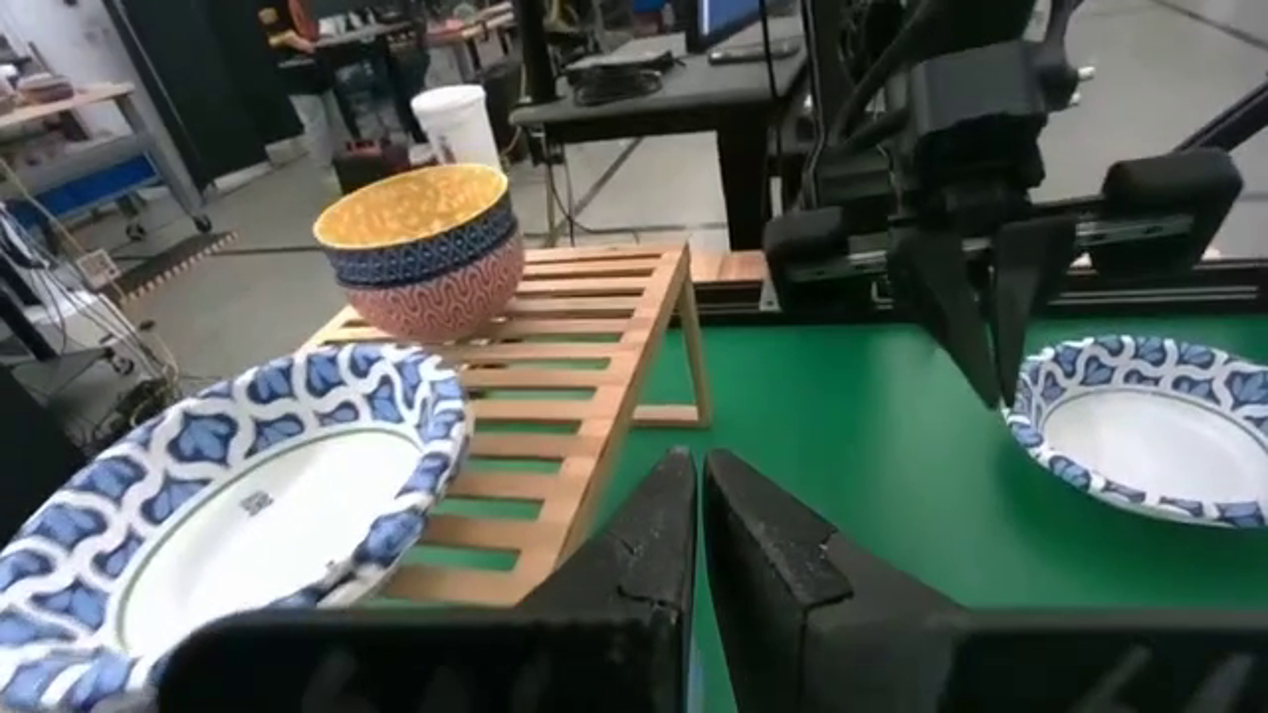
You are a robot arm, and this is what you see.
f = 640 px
[request] Edge to edge, how wide is the mustard-yellow small bowl near (421, 244) (inches)? Just the number.
[reply] 4.3
